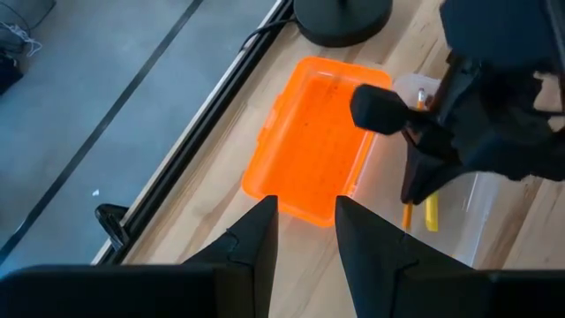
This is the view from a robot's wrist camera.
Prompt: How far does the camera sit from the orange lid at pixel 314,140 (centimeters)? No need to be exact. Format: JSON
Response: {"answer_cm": 39}

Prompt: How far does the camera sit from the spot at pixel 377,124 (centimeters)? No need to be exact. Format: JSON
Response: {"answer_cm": 23}

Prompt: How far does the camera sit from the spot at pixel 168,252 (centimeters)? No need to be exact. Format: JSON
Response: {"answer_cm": 40}

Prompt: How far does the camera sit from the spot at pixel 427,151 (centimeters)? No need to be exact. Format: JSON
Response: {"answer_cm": 25}

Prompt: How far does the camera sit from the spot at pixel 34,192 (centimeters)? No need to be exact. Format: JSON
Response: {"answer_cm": 166}

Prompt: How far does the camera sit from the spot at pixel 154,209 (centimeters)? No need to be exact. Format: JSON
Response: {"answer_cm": 42}

